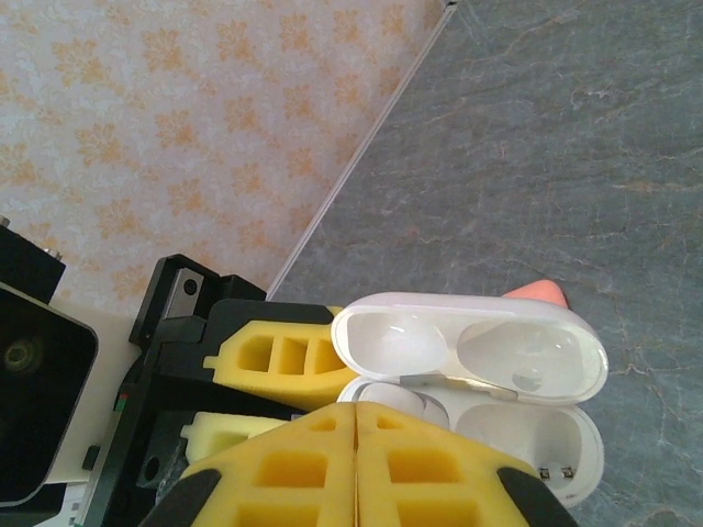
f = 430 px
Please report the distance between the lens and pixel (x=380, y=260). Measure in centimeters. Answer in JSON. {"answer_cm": 54.1}
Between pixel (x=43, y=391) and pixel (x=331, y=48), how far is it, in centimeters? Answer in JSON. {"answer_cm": 67.2}
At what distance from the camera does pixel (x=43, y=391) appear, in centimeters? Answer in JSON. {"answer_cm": 9.9}
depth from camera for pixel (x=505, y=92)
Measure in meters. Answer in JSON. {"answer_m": 0.528}
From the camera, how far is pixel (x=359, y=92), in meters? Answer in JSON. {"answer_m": 0.722}
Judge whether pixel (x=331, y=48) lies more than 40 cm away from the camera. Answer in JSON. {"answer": true}
